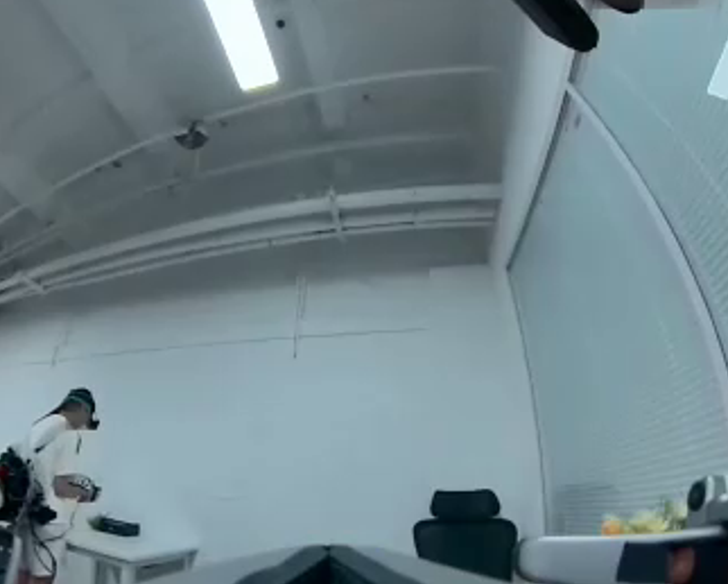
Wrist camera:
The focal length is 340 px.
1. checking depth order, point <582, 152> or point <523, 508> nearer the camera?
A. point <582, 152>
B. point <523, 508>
A
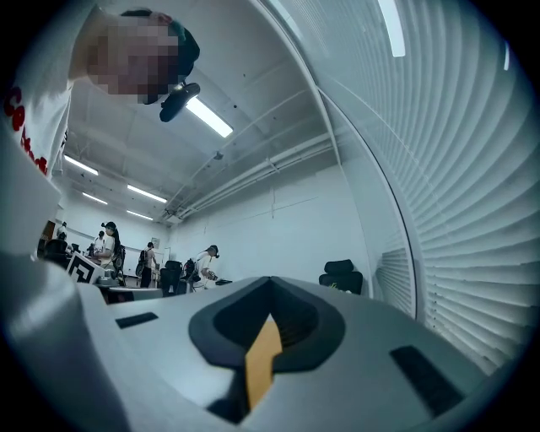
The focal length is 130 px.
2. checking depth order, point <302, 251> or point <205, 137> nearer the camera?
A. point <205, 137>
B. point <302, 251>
B
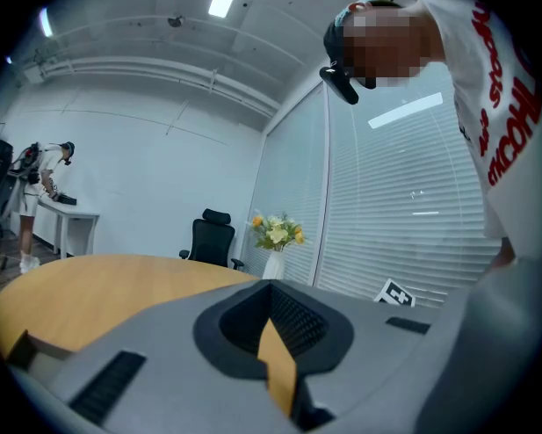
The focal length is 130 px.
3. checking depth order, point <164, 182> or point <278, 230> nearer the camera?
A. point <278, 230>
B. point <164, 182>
A
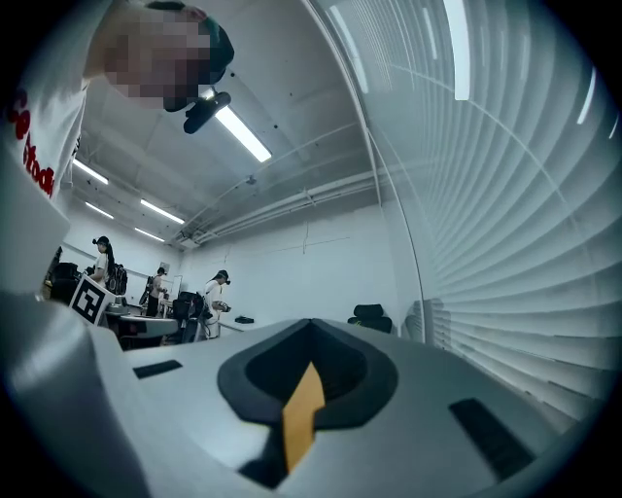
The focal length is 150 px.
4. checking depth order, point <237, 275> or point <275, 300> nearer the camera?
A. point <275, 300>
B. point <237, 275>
A
